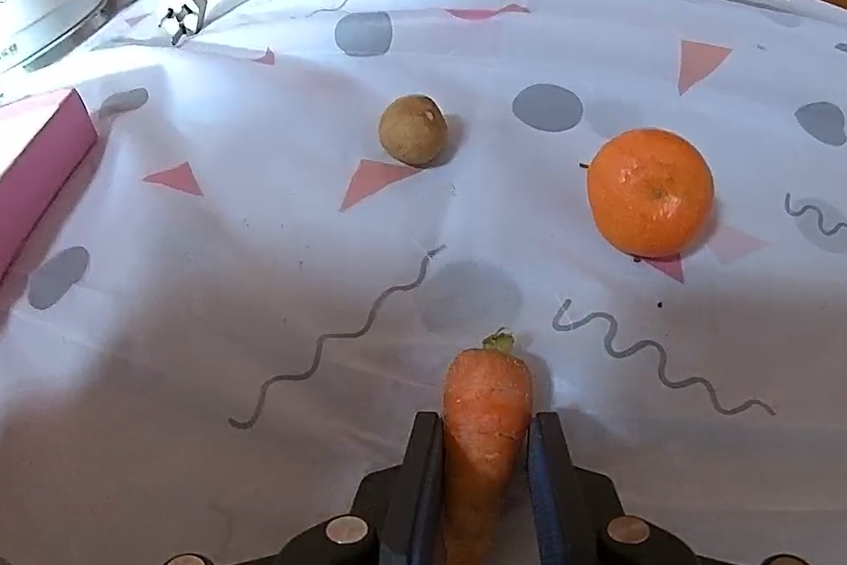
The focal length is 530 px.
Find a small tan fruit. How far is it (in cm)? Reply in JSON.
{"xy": [412, 128], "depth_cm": 18.4}
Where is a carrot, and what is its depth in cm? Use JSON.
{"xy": [484, 382], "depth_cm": 11.7}
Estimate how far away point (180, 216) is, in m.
0.173
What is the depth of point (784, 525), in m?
0.111
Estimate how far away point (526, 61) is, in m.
0.232
